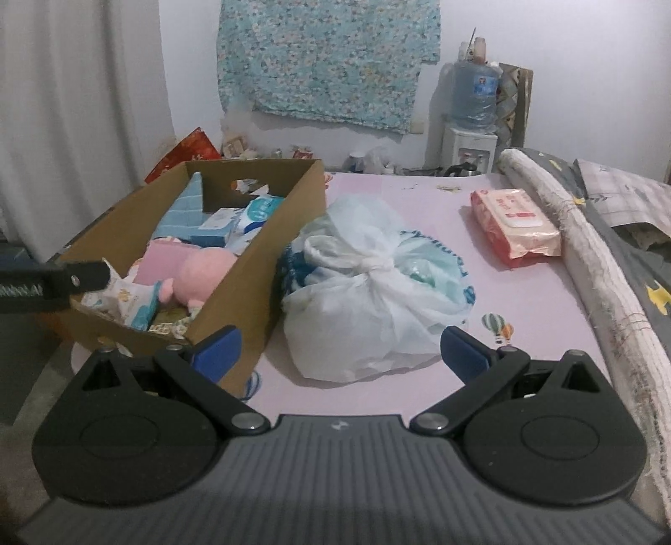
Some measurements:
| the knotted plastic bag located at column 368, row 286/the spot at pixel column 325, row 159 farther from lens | the spot at pixel column 325, row 159 |
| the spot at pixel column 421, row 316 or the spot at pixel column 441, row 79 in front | the spot at pixel column 421, row 316 |
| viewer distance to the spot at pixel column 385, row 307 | 11 inches |
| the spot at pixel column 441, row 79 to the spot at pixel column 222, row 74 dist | 53 inches |
